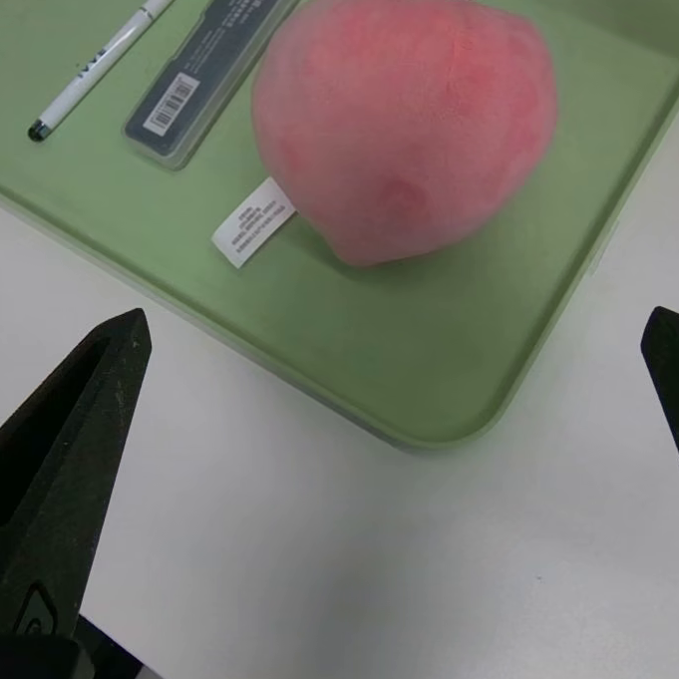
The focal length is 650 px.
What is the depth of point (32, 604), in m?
0.075
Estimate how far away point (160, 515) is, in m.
0.299
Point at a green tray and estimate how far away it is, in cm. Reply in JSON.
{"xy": [406, 339], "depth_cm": 29.7}
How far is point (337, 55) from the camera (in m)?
0.237
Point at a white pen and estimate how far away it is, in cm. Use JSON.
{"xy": [109, 55], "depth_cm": 34.7}
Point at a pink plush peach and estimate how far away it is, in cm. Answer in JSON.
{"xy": [406, 112], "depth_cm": 23.3}
